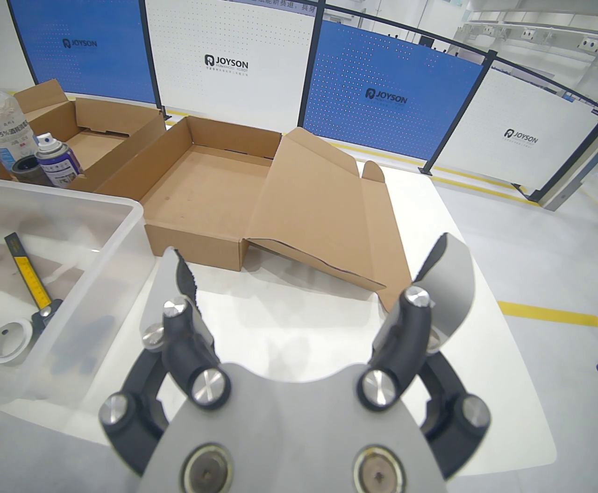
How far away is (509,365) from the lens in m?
0.283

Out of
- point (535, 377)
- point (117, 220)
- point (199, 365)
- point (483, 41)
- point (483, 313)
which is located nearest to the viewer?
point (199, 365)

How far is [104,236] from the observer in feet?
0.912

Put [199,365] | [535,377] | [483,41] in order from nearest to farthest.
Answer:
[199,365]
[535,377]
[483,41]

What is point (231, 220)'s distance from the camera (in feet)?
1.232

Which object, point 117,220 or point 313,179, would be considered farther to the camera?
point 313,179

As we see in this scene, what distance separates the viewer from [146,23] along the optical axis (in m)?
1.802

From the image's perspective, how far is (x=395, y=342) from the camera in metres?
0.071

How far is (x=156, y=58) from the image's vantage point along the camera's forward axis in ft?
6.569

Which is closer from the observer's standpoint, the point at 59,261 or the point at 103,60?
the point at 59,261

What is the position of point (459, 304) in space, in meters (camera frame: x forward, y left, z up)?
(0.081, -0.060, -0.025)

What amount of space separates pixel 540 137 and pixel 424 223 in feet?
9.282

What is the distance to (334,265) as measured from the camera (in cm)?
31.1

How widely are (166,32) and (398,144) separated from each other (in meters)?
2.455

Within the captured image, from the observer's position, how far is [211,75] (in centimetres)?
207.5

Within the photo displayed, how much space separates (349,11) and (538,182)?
2713mm

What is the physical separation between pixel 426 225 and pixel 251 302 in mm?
381

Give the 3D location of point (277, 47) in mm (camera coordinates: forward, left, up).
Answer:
(1877, 180, 1660)

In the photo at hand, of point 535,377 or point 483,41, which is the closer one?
point 535,377

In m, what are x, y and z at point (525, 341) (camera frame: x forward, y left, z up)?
(1.189, -1.311, -0.599)

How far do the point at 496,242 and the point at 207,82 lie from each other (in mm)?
2990

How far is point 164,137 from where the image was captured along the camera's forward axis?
0.409 m

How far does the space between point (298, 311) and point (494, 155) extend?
2.998 metres
